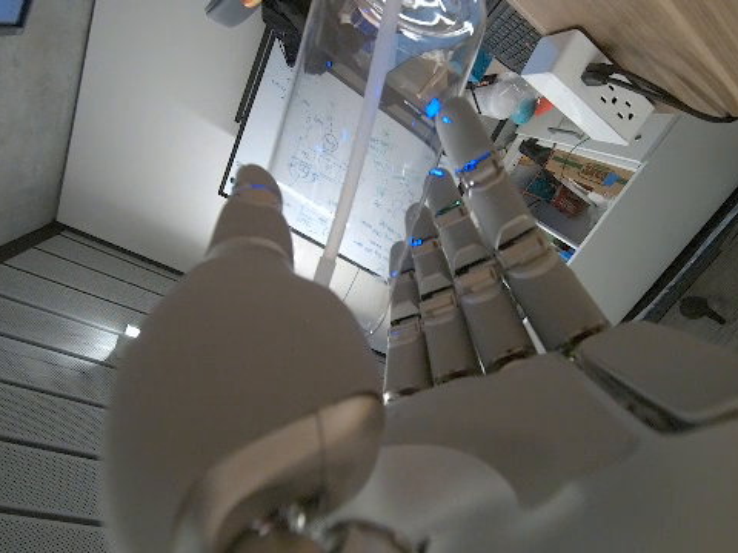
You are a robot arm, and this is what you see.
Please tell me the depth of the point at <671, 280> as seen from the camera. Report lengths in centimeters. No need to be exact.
around 139 cm

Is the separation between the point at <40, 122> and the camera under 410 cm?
yes

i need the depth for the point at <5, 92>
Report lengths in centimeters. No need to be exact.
around 153 cm

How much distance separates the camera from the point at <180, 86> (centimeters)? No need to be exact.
around 193 cm

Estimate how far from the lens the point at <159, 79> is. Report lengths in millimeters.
around 1917 mm

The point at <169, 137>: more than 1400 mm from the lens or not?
yes

